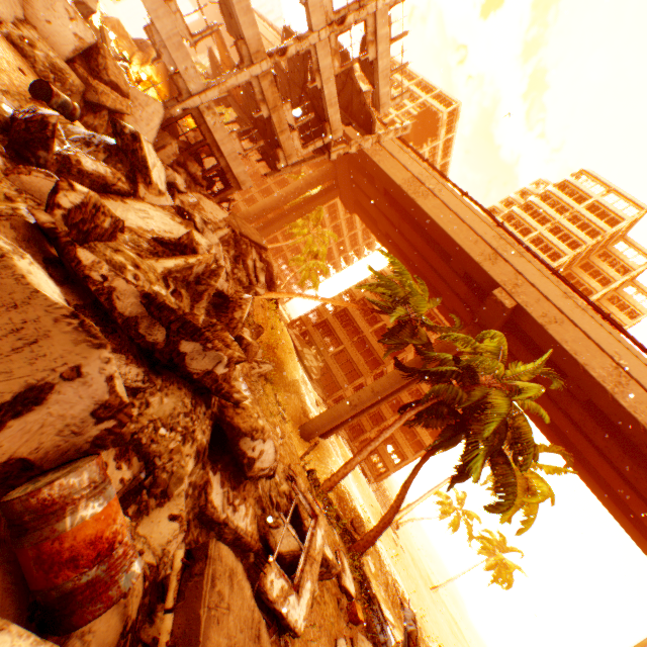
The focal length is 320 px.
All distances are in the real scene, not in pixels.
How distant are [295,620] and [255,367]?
5824 mm

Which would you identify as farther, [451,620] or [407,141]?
[407,141]

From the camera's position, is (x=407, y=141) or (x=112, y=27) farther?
(x=407, y=141)

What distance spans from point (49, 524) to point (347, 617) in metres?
9.02

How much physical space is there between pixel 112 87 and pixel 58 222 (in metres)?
10.6

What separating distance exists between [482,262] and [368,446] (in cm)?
1690

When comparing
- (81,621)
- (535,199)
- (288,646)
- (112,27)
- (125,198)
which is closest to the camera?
(81,621)

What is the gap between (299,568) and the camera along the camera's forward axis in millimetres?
5719

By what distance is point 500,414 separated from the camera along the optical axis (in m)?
13.5

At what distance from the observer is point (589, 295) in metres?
43.3

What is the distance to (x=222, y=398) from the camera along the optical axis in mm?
4645

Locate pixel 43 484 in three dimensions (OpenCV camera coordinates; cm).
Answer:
(-174, 100, 201)

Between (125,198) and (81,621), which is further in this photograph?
(125,198)

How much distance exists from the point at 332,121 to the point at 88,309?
722 inches

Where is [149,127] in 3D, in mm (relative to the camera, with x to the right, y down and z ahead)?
(-6671, -7483, 12375)

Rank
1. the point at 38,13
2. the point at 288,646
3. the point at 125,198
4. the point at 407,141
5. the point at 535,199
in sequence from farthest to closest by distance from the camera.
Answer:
the point at 407,141 → the point at 535,199 → the point at 38,13 → the point at 125,198 → the point at 288,646

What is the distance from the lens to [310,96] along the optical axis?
61.7 feet

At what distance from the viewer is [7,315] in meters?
2.28

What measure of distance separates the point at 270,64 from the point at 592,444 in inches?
1202

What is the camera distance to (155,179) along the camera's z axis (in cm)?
798

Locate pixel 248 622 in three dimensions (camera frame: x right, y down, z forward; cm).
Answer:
(-77, 306, 332)

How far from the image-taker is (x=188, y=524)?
423 centimetres

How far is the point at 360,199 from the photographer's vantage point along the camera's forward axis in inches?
1521
